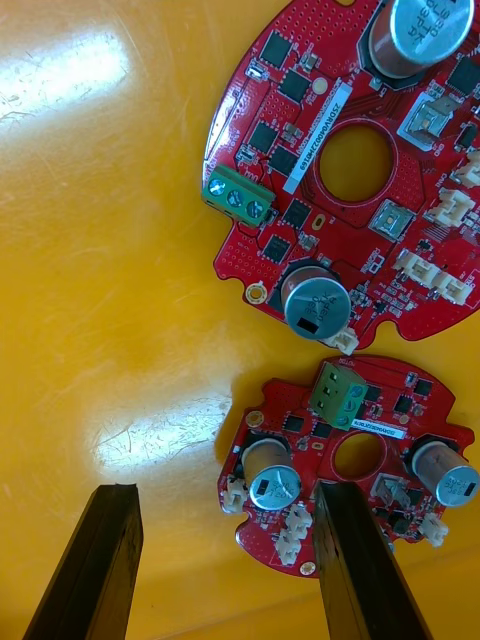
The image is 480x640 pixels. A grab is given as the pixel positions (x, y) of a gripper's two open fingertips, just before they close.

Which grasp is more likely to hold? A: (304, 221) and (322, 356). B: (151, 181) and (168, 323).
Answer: A

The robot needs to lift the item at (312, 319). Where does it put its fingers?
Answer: [[247, 326], [375, 260]]

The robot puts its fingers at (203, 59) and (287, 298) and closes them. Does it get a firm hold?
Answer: No

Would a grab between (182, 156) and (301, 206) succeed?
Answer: Yes

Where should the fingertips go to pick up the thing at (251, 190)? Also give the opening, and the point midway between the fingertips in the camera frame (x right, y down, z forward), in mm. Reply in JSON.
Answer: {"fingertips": [[216, 254], [261, 127]], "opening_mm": 33, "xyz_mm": [2, -29, 99]}

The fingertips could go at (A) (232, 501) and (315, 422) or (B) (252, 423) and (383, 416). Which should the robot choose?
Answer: A

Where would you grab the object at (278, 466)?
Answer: [[208, 467], [332, 461]]

